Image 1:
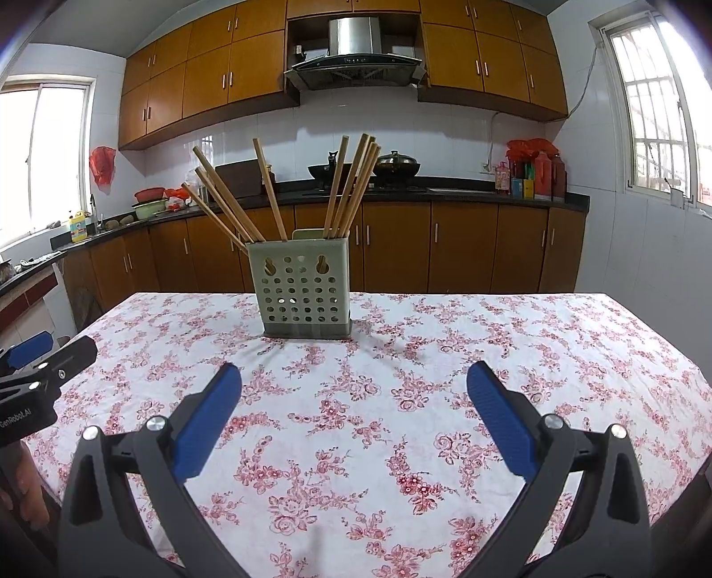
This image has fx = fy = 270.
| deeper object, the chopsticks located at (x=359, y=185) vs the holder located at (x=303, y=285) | the holder |
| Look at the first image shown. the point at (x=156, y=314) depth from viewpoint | 45.2 cm |
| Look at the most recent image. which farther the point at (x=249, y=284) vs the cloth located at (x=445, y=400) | the point at (x=249, y=284) |
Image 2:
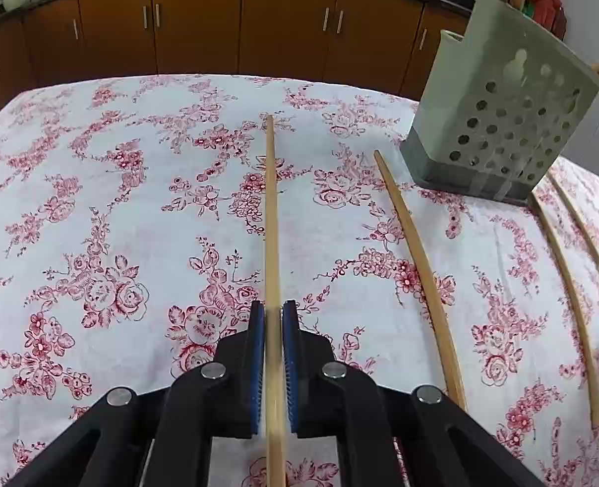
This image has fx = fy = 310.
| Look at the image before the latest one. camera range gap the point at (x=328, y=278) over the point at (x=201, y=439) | 27.7 cm |
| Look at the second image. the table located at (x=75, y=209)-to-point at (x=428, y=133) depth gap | 4.6 cm |
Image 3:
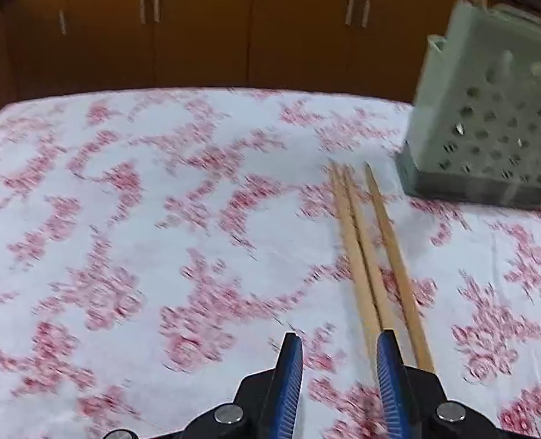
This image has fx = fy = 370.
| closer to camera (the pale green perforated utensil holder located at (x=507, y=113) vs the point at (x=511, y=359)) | the point at (x=511, y=359) |
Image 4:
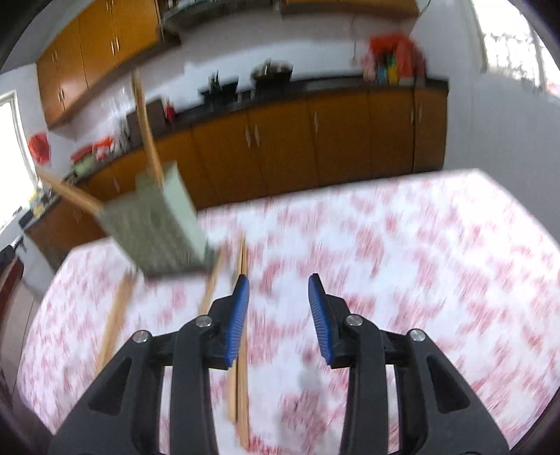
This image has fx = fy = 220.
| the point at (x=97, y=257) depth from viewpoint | 38.5 cm |
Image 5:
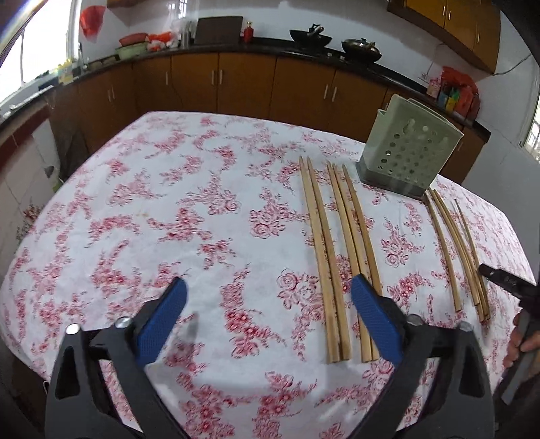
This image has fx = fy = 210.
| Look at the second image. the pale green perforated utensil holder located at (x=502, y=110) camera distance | 15.3 cm |
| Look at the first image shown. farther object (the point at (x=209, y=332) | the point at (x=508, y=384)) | the point at (x=209, y=332) |
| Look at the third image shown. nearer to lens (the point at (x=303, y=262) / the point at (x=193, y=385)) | the point at (x=193, y=385) |
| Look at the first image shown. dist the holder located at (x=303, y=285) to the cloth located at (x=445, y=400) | 22.3 cm |
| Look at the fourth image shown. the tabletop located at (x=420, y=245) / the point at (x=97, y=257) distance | 65.8 cm |
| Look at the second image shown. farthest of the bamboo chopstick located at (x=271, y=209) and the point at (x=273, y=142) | the point at (x=273, y=142) |
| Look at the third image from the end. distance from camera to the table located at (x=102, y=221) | 22.7 cm |
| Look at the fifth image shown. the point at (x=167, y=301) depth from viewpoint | 8.9 cm |
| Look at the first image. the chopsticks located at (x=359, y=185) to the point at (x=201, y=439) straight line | 27.1 cm |
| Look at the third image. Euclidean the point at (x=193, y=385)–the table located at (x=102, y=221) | 12.9 cm |
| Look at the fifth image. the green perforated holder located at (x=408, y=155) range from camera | 23.9 cm |
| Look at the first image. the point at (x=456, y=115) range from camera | 165.7 cm |
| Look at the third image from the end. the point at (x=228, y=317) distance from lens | 17.9 cm |
